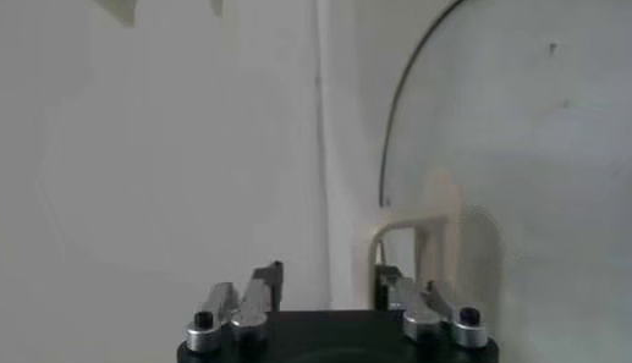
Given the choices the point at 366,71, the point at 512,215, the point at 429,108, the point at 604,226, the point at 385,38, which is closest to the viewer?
the point at 604,226

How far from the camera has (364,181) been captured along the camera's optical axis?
1.286ft

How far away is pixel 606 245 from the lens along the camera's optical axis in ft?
0.465

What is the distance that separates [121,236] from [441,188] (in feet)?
1.414

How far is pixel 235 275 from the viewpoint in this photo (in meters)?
0.558

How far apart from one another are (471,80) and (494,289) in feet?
0.349

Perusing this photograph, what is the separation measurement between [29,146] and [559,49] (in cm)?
55.4

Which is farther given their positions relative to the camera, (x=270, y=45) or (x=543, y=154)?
(x=270, y=45)

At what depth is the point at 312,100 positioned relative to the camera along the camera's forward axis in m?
0.555

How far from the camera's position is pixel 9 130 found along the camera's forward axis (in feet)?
1.556

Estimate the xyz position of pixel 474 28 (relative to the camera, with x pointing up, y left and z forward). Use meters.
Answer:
(0.076, -0.079, 0.200)

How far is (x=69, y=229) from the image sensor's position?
0.501 meters

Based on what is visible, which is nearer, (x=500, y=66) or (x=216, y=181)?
(x=500, y=66)

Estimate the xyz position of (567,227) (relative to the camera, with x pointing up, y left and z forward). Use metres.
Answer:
(-0.018, -0.097, 0.157)

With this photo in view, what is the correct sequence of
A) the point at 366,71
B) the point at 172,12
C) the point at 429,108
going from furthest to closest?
the point at 172,12, the point at 366,71, the point at 429,108

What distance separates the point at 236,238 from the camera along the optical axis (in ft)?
1.815

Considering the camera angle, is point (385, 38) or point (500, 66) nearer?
point (500, 66)

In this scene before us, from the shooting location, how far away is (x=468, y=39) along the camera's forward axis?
8.08 inches

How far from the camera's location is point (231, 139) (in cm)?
53.7

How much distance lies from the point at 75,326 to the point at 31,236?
131mm

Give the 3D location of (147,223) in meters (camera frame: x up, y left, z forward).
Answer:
(-0.055, 0.223, 0.523)

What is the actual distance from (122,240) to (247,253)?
0.541 ft

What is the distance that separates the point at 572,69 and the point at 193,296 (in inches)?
20.37
